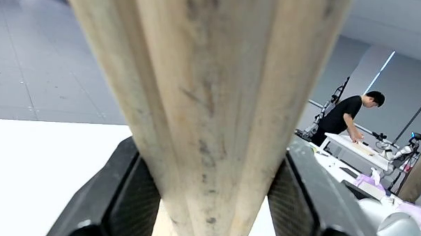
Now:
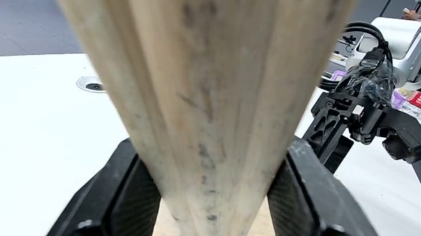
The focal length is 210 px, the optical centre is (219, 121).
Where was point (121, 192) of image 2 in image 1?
on the gripper
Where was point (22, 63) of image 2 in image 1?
[87, 138]
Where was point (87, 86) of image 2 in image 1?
hidden
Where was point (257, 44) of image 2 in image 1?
moved
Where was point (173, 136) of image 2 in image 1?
moved
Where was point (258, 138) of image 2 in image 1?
moved
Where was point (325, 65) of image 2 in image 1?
on the gripper
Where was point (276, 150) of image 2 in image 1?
on the gripper
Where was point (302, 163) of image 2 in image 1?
on the gripper
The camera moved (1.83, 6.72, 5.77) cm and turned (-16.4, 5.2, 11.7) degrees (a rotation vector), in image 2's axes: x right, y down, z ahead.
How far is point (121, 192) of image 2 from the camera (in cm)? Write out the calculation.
Match in image 1: it moves with the camera, so can't triangulate
Estimated depth ≈ 5.7 cm
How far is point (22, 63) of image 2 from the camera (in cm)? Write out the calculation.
Match in image 1: (87, 138)
Lens distortion: small
Corrected for the turn = (87, 138) rotated by (16.4, -5.2, -11.7) degrees = (59, 107)
Shift in y = 107 - 63 = 44 px
Pixels from centre = 107 - 121 = -14 px
Depth = (focal length × move down - pixels from centre × move ahead) / shift = (210 × 6.72 - (-14) × 5.77) / 44 = (1411.2 - (-80.78)) / 44 = 1491.98 / 44 = 33.9 cm
